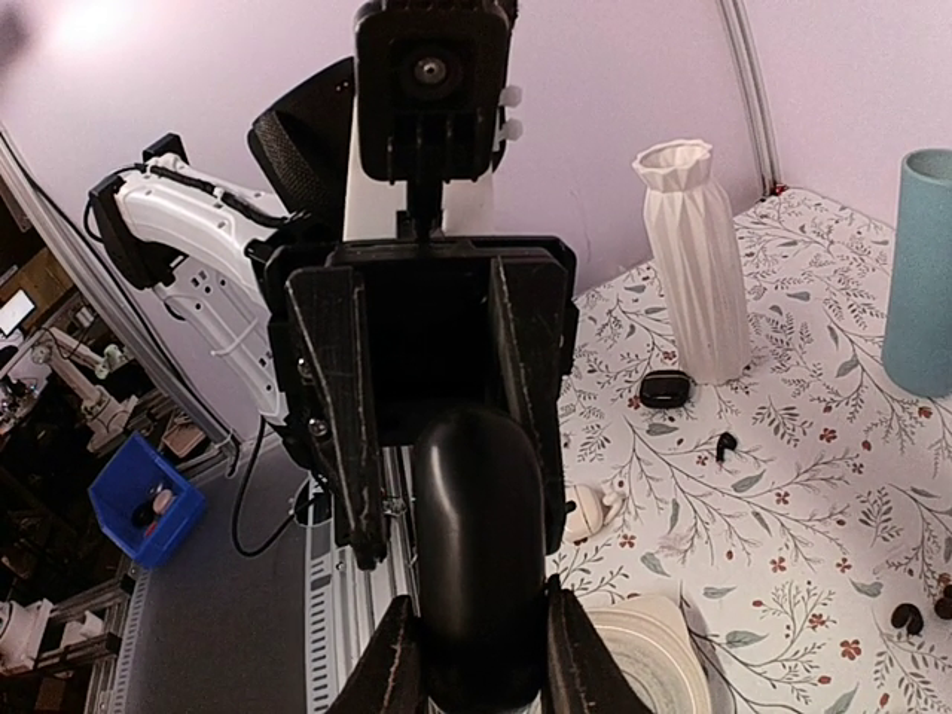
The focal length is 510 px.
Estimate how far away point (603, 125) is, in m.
0.66
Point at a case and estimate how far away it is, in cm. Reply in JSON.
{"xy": [479, 552], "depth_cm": 7.8}
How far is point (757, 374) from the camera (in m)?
0.47
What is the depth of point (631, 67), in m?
0.62
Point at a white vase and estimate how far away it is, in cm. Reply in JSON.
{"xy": [695, 253], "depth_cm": 39.9}
